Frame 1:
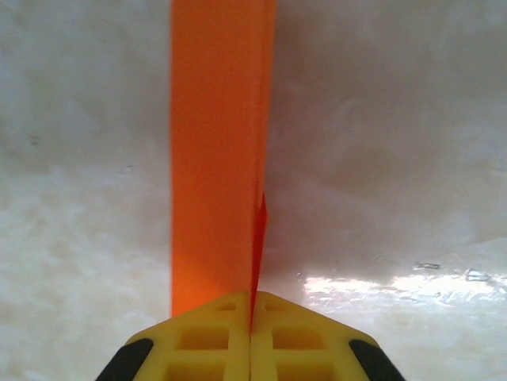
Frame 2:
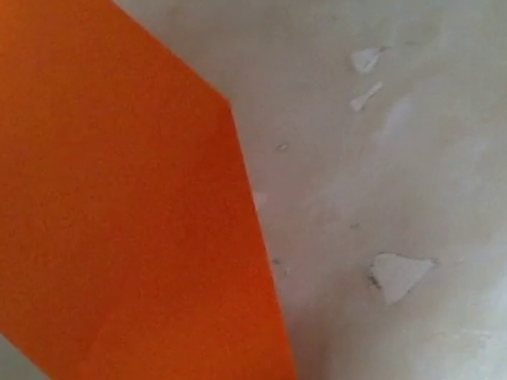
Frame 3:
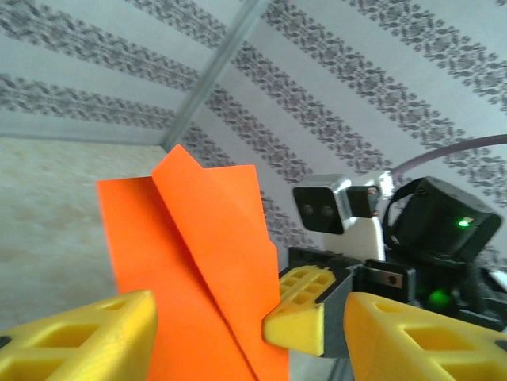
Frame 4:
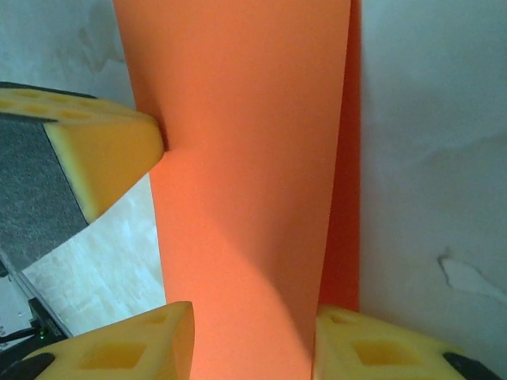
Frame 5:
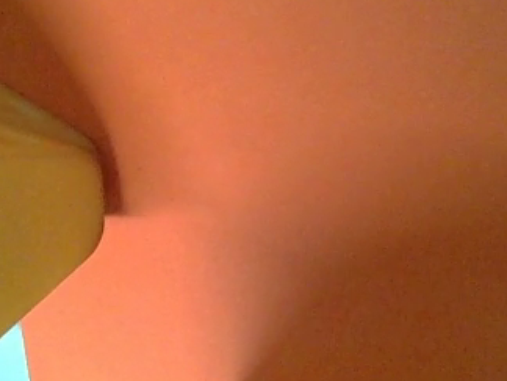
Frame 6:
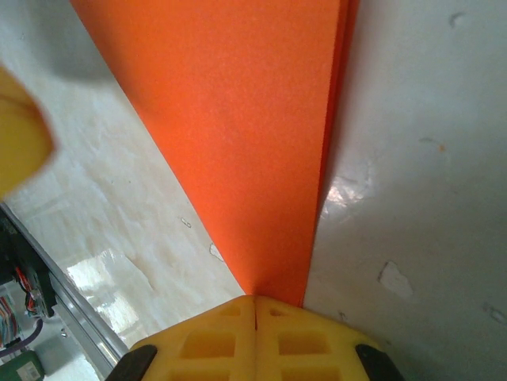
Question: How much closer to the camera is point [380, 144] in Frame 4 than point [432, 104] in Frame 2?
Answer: 7.1 cm.

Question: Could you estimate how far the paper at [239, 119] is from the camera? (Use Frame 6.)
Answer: 7.3 cm.

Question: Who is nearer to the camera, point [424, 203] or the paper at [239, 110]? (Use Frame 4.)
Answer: Point [424, 203].

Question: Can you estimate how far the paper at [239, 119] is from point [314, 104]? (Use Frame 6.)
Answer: 2.0 cm.

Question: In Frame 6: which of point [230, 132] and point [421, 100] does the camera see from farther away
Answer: Point [230, 132].

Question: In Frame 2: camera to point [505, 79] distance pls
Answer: 14.2 cm.

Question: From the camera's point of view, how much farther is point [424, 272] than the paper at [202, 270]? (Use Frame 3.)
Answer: 10.4 cm.

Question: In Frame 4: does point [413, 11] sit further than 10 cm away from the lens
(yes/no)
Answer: No.

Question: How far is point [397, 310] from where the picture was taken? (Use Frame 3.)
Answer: 7.8 cm.

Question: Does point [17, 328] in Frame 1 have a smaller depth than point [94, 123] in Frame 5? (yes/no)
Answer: No.

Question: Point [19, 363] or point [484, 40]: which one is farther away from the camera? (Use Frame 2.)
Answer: Point [19, 363].

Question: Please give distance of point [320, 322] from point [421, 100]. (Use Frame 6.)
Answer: 5.2 cm.

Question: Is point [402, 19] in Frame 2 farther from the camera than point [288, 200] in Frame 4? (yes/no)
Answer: Yes.

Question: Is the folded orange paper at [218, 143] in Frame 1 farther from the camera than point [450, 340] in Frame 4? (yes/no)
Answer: Yes.

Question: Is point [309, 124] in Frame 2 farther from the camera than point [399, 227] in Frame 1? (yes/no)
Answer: Yes.

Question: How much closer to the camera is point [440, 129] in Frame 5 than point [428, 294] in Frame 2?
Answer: 7.9 cm.

